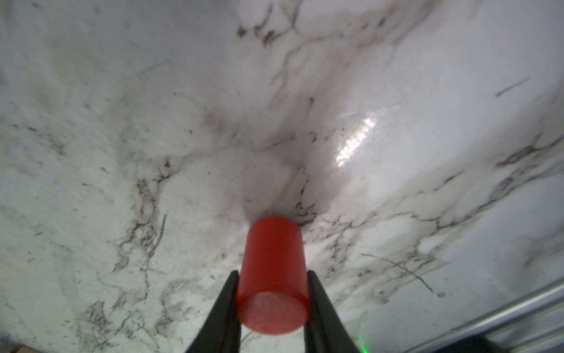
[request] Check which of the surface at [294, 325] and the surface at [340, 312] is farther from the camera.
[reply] surface at [340, 312]
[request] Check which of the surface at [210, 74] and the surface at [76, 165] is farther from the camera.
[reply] surface at [76, 165]
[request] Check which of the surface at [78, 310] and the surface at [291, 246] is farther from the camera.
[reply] surface at [78, 310]
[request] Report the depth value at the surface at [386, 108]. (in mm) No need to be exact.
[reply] 79
